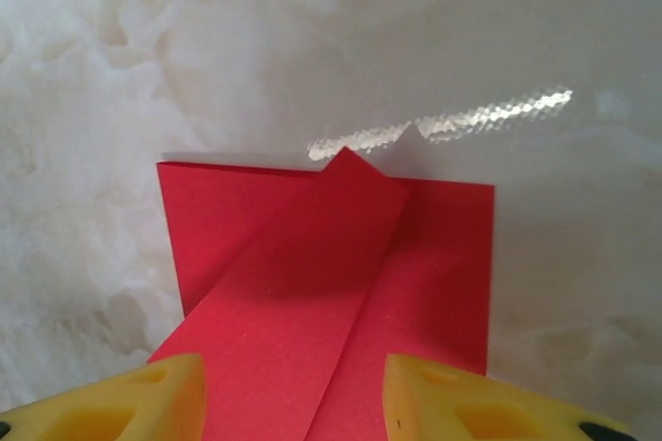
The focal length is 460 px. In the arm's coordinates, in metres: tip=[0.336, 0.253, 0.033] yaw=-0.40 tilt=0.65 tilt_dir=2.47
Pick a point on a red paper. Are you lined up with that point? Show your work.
Red paper: pixel (270, 328)
Spot straight below the gripper: (345, 330)
Error right in the picture ≈ -0.023 m
Error up in the picture ≈ -0.009 m
Picture right, in the arm's axes = (cos(yaw), sin(yaw)) = (cos(-0.40), sin(-0.40)) = (0.921, -0.389)
Picture up, in the arm's axes = (-sin(yaw), cos(yaw)) = (0.389, 0.921)
Move = error right × picture right + error up × picture up = -0.023 × (0.921, -0.389) + (-0.009) × (0.389, 0.921) = (-0.025, 0.001) m
Goal = tip + move = (0.336, 0.253) + (-0.025, 0.001) = (0.311, 0.254) m
Distance to move = √((-0.025)² + 0.001²) = 0.025 m
Lined up (within 0.02 m)? 0.025 ≥ 0.02, so no
